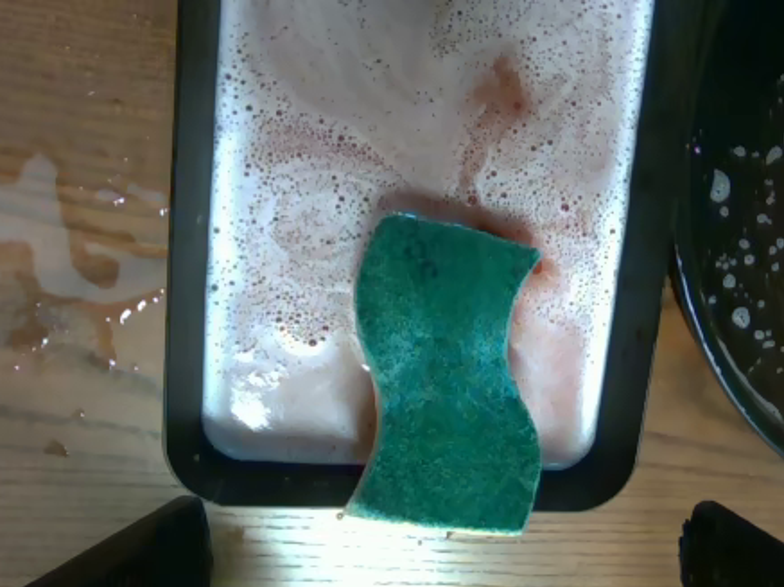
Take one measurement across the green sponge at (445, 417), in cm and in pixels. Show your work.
True size ~ 11.9 cm
Edges: (441, 527), (454, 224)
Size in pixels = sqrt((454 - 441)**2 + (527 - 224)**2) = 303 px
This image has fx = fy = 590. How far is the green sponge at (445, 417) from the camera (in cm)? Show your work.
Depth = focal length * true size / size in pixels = 590 * 11.9 / 303 = 23.2 cm
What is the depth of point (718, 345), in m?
0.279
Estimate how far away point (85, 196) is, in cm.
22.9
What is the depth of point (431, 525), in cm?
23.0
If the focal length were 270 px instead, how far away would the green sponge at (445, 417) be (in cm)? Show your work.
Depth = focal length * true size / size in pixels = 270 * 11.9 / 303 = 10.6 cm
